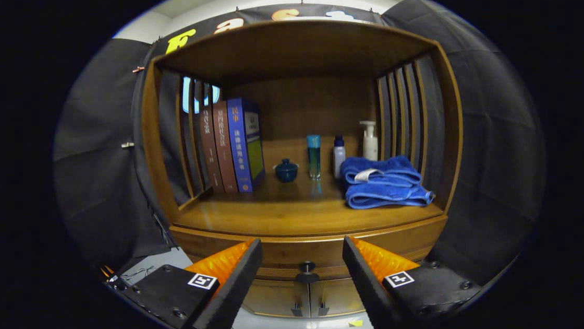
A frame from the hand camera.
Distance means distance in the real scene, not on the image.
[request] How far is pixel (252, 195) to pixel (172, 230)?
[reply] approximately 0.217 m
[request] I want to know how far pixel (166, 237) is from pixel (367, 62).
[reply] approximately 1.573 m
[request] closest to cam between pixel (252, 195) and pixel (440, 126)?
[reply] pixel (252, 195)
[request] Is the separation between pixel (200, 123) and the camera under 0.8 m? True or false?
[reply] true
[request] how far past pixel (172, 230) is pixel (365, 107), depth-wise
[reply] approximately 0.261 m
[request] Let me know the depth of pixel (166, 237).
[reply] approximately 0.900 m
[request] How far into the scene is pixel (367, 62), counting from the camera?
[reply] approximately 0.336 m
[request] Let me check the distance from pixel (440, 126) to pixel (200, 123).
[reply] approximately 1.007 m
